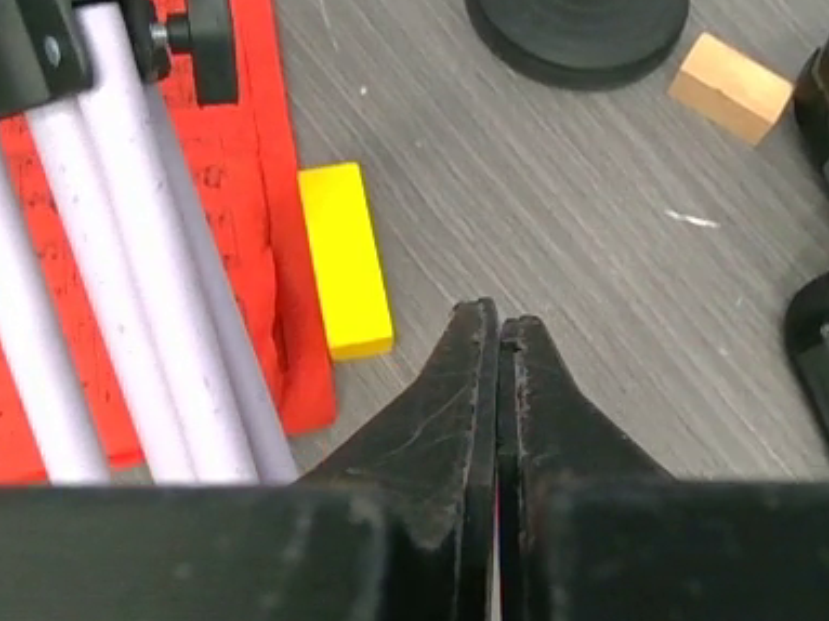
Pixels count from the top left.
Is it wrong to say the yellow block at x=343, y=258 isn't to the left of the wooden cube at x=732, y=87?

yes

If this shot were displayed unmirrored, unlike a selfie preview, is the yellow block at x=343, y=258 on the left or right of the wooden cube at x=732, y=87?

left

